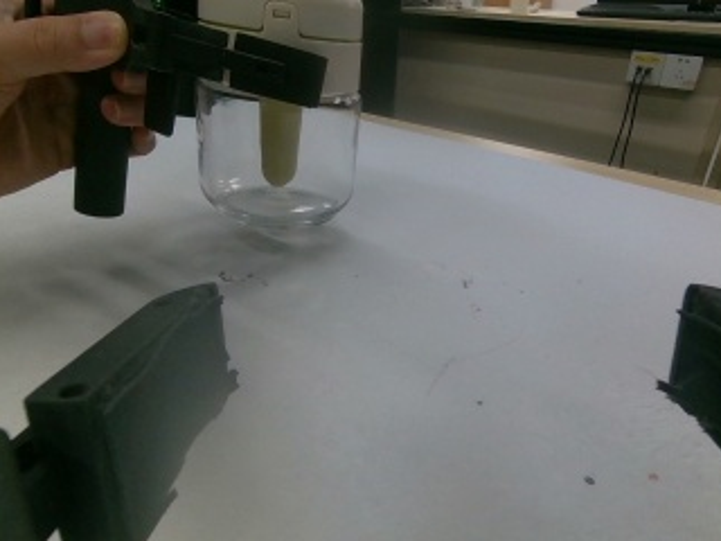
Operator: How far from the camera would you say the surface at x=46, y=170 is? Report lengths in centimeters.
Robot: 25.5
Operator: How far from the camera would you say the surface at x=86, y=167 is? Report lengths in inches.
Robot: 10.1
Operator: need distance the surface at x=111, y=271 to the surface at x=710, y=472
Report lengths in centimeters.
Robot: 29.1
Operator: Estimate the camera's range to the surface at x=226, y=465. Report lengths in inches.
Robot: 6.6
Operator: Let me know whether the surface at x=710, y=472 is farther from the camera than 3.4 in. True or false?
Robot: true
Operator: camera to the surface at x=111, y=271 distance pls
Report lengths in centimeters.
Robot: 28.1
